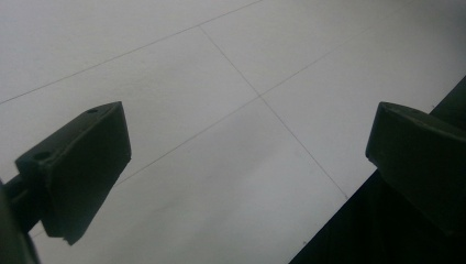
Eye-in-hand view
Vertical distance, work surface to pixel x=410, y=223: 0.0 cm
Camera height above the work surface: 16.6 cm
